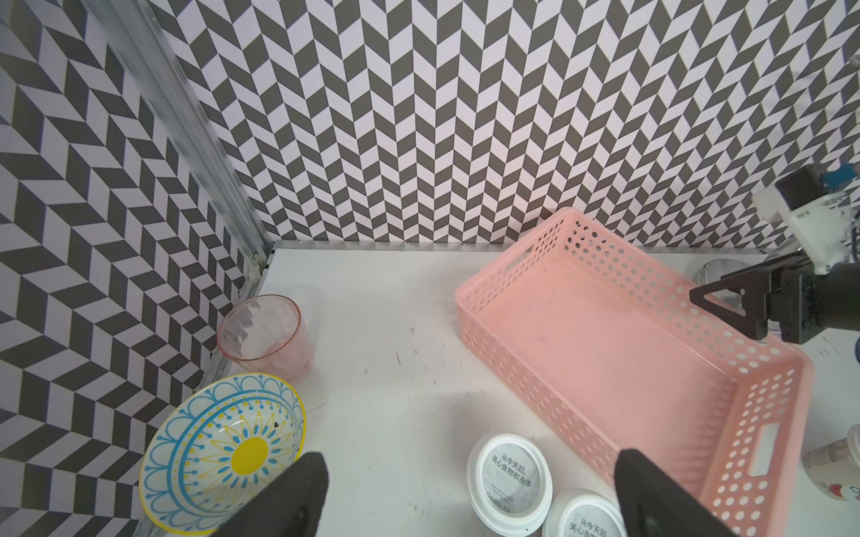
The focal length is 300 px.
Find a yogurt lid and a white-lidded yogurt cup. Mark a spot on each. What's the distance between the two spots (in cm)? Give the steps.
Yogurt lid: at (583, 515), depth: about 23.8 cm
White-lidded yogurt cup: at (509, 479), depth: about 25.2 cm
Offset across the image: about 5.9 cm
Depth offset = 25.2 - 23.8 = 1.4 cm
Straight-line distance = sqrt(offset across the image^2 + depth offset^2) = sqrt(5.9^2 + 1.4^2) = 6.1 cm
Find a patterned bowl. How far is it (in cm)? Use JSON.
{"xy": [228, 441], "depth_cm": 29.6}
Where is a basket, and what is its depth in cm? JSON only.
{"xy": [634, 372], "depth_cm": 40.3}
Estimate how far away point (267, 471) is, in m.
0.289
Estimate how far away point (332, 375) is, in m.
0.361
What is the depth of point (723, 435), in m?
0.361
